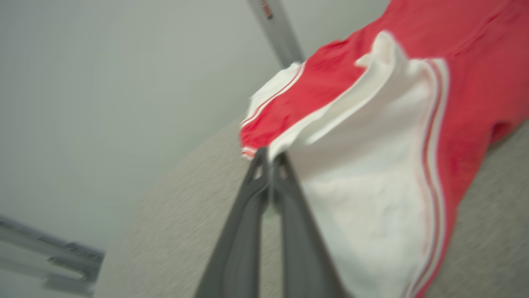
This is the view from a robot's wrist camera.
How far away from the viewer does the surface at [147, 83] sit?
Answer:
It's roughly 54.6 cm from the lens.
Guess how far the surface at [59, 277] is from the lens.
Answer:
The depth is 61.8 cm.
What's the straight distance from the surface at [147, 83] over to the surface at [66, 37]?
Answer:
I get 19.2 cm.
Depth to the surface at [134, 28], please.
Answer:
Maybe 47.8 cm.
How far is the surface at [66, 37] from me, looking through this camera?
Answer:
About 44.1 cm.
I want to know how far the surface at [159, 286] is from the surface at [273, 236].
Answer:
I get 13.8 cm.
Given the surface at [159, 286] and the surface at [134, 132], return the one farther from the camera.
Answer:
That would be the surface at [134, 132].
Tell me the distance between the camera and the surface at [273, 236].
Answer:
That's 17.0 cm.
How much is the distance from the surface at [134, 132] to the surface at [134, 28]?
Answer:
I'd say 28.7 cm.
